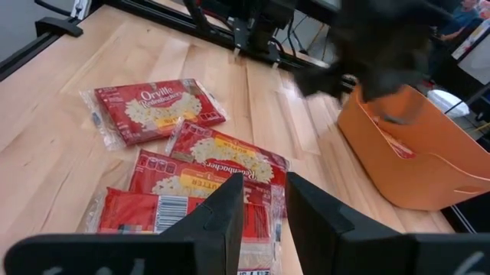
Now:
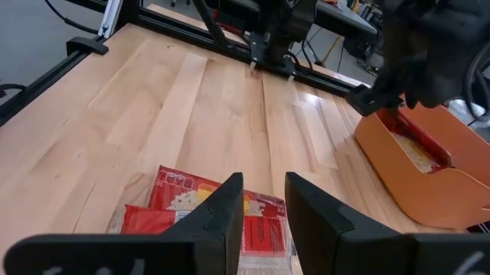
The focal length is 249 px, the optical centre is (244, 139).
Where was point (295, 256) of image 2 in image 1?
[280, 243]
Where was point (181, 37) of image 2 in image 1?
[161, 21]
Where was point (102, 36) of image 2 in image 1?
[76, 17]
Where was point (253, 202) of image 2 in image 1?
hidden
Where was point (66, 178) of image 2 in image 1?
[37, 165]
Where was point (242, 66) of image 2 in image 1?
[225, 52]
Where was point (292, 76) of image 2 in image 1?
[277, 63]
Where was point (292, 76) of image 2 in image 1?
[276, 63]
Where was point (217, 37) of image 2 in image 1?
[200, 21]
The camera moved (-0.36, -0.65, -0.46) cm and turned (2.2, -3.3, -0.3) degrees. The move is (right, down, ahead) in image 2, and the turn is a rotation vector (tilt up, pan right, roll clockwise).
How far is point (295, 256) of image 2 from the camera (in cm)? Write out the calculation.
Same point in image 1: (280, 243)
Lens distortion: small
With the camera's turn undone = (280, 243) rotated by (-2.2, 3.3, 0.3) degrees = (295, 256)
Parallax in x = 295 − 295 = 0 px, too small to triangulate
Depth by eye ≈ 28.5 cm
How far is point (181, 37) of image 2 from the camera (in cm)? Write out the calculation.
Same point in image 1: (161, 21)
Lens distortion: small
With the camera's turn undone = (161, 21) rotated by (-2.2, 3.3, 0.3) degrees = (178, 34)
Parallax in x = 178 − 181 = -3 px, too small to triangulate
Depth by eye ≈ 60.3 cm
